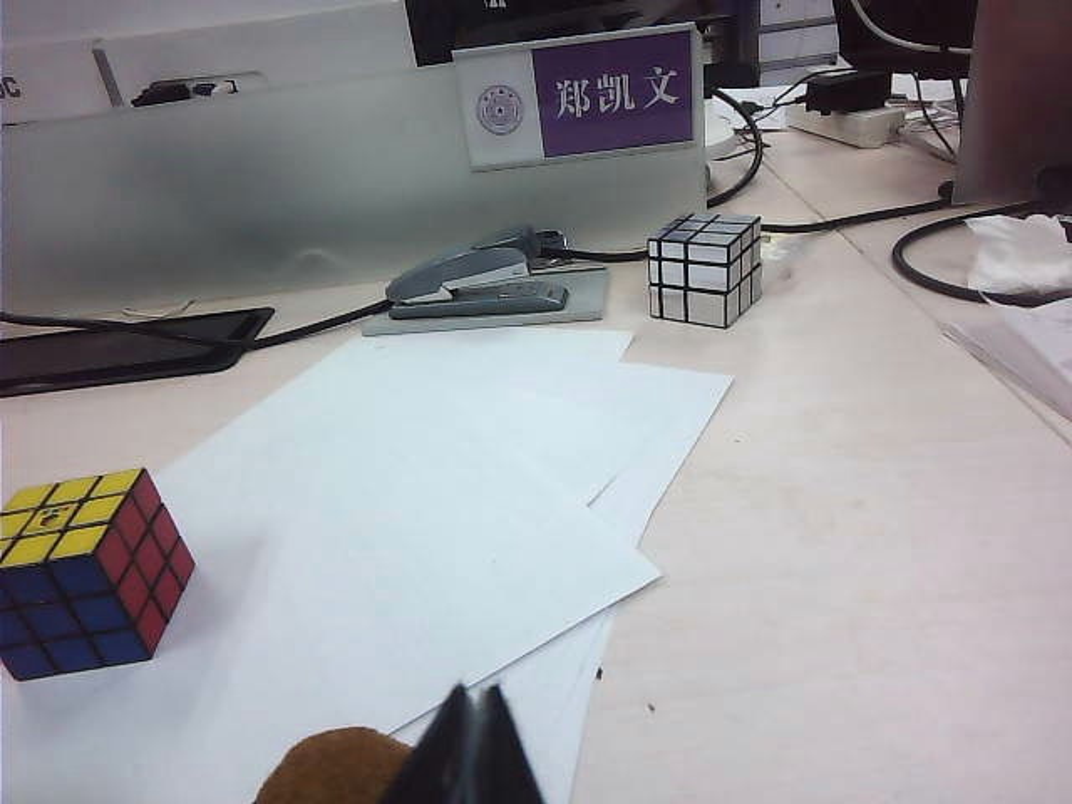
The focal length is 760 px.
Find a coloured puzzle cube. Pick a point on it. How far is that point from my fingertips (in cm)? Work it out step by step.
Where the fingertips would meet: at (474, 696), depth ≈ 9.6 cm
Coloured puzzle cube: at (84, 568), depth ≈ 28.7 cm
Forward = object depth - fingertip depth = 28.7 - 9.6 = 19.1 cm
Right of the fingertips ≈ -16.4 cm
Down from the fingertips ≈ 2.6 cm
Straight-line distance = √(forward² + right² + down²) = √(19.1² + (-16.4)² + 2.6²) = 25.3 cm
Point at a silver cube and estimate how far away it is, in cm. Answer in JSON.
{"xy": [704, 265], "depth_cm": 48.8}
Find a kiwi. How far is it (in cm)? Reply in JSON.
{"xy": [332, 771], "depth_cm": 20.5}
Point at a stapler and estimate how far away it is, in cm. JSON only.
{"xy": [496, 280], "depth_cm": 55.5}
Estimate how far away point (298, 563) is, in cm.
35.2
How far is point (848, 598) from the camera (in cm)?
29.2
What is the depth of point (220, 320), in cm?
62.1
